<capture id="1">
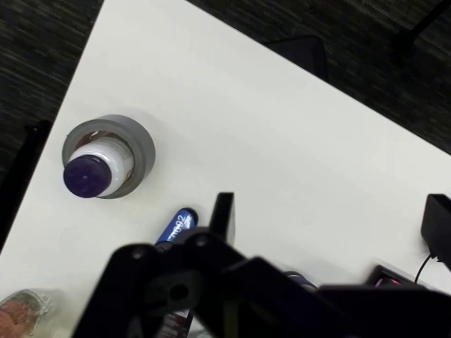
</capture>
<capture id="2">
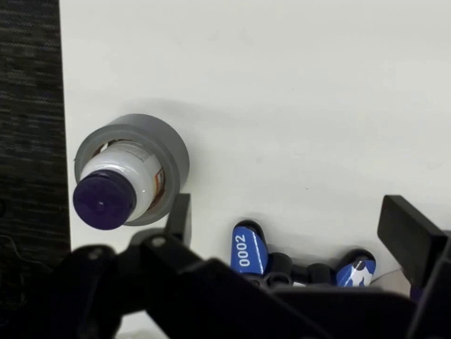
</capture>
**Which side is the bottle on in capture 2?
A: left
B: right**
A

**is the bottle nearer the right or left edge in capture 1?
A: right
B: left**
B

